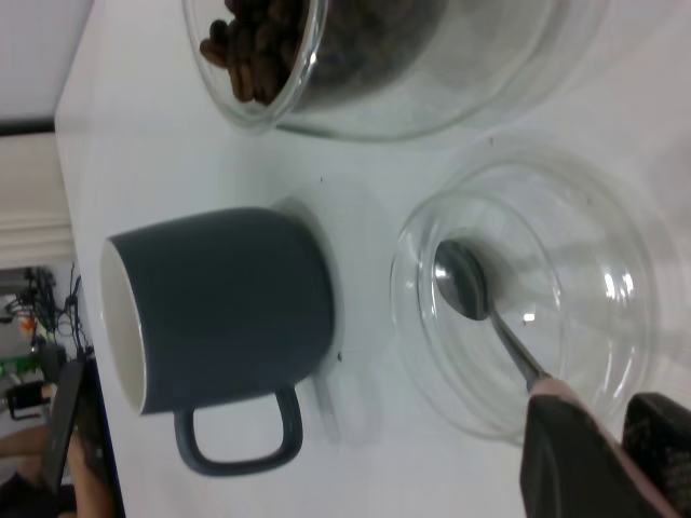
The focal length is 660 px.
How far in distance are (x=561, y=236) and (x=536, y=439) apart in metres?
0.084

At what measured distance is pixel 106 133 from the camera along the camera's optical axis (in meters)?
0.625

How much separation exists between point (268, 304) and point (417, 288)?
0.221 ft

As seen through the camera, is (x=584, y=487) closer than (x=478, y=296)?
Yes

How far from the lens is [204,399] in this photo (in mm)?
280

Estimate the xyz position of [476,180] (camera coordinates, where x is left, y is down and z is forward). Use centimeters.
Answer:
(-4.4, -2.7, 21.1)

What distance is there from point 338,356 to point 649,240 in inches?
6.58

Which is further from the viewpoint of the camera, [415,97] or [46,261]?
[46,261]

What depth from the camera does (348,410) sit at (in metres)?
0.305

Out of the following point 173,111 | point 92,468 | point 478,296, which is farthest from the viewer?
point 92,468

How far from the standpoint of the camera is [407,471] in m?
0.271

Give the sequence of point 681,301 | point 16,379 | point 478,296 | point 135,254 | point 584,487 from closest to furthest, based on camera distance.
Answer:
point 584,487
point 681,301
point 478,296
point 135,254
point 16,379

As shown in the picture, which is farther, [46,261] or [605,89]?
[46,261]

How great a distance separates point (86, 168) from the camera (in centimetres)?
73.0

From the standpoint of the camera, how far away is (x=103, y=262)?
30.0cm

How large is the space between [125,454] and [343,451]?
21.77 inches

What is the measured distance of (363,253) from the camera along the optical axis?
0.274m

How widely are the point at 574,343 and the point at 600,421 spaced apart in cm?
2.2

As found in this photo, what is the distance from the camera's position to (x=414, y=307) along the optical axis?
0.818 feet

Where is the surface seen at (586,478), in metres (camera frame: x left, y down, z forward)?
(-0.035, 0.030, 0.094)

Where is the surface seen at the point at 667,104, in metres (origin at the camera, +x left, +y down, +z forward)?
(-0.077, -0.038, 0.156)

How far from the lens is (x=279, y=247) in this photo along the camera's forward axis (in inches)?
11.43

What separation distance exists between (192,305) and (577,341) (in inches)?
5.74
